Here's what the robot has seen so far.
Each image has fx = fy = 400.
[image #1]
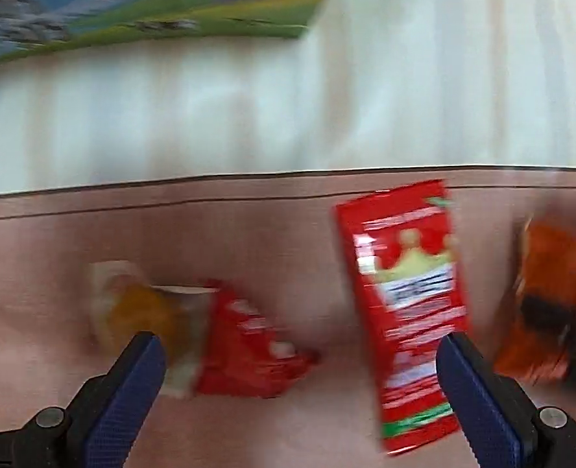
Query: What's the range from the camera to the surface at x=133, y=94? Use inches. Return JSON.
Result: {"estimate_in": 6.4}
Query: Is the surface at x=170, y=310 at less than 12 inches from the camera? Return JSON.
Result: {"estimate": true}
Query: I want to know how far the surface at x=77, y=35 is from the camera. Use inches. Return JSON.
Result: {"estimate_in": 5.6}
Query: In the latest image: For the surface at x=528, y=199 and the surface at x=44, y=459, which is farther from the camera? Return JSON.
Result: {"estimate": "surface at x=528, y=199"}
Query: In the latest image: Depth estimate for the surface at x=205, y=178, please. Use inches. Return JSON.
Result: {"estimate_in": 6.9}
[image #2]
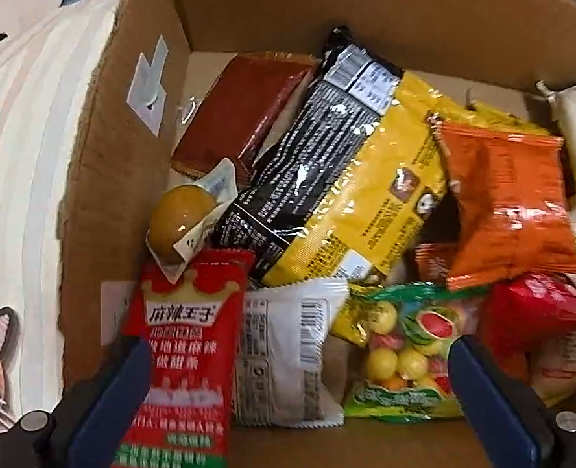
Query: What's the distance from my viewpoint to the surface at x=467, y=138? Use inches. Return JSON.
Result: {"estimate_in": 7.9}
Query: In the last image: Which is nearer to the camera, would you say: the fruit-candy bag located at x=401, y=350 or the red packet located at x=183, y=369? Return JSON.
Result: {"estimate": "red packet"}
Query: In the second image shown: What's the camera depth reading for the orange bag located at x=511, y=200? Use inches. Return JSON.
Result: {"estimate_in": 7.1}
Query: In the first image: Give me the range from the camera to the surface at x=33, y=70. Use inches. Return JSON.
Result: {"estimate_in": 6.2}
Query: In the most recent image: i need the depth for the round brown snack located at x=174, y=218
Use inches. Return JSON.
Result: {"estimate_in": 7.2}
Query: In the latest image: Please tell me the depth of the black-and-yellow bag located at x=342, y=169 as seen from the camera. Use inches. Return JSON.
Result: {"estimate_in": 8.0}
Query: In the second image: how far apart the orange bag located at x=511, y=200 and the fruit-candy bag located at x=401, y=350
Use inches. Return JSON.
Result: {"estimate_in": 3.8}
